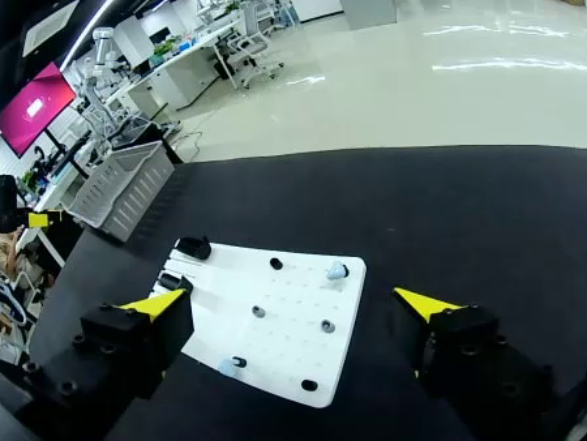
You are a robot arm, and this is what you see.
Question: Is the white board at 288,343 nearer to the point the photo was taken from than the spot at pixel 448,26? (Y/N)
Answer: Y

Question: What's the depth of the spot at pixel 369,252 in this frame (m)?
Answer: about 0.291 m

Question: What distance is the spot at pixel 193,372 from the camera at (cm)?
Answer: about 27.6 cm

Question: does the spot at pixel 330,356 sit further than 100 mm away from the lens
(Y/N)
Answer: Y

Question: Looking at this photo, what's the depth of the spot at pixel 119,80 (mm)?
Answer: about 2632 mm

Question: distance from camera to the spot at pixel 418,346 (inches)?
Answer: about 3.1 in

